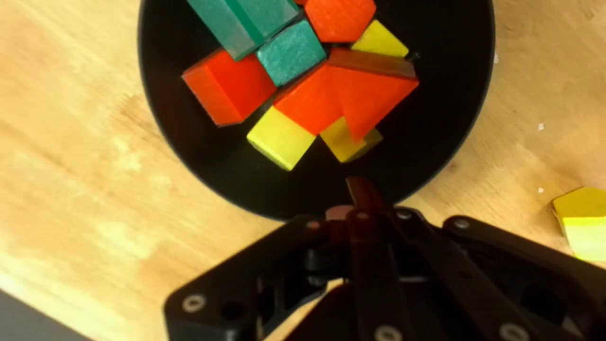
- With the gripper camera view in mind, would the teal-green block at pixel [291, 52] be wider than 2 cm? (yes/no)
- yes
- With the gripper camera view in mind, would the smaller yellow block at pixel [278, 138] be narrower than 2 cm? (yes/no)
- no
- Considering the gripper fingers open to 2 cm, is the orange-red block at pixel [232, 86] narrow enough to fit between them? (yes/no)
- no
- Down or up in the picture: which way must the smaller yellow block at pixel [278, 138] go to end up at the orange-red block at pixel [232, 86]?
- up
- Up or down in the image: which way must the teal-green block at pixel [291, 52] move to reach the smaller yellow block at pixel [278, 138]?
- down
